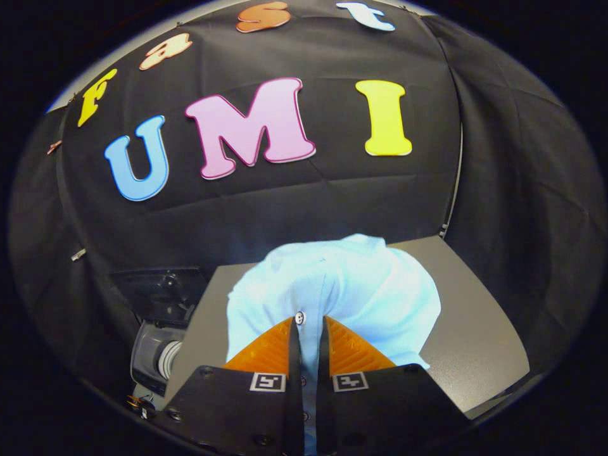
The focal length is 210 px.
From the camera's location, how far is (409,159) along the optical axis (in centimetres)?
56.6

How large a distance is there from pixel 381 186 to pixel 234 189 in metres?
0.456

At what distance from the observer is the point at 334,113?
505 millimetres

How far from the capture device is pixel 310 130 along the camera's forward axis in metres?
0.530

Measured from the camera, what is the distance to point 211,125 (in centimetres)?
50.8

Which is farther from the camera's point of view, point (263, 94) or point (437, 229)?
point (437, 229)

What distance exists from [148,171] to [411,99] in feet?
2.966

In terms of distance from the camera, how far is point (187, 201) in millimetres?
604

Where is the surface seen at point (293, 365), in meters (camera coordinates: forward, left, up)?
(0.075, 0.006, -0.071)

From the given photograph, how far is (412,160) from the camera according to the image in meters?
0.567

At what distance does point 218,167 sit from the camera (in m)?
0.568

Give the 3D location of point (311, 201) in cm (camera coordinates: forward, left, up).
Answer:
(62.6, -2.2, 9.4)

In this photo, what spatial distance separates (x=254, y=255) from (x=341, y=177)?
0.412 metres

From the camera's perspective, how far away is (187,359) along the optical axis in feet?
0.536

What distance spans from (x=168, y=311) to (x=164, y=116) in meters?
0.678

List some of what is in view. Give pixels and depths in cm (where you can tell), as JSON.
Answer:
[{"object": "light blue shirt", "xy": [344, 285]}, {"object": "black cloth wall", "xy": [281, 215], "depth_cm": 64.2}, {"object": "grey table", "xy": [471, 329], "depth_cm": 13.1}, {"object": "washing machine", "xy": [158, 354]}]

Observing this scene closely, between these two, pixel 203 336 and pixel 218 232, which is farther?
pixel 218 232

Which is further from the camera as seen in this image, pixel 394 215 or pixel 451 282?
pixel 394 215
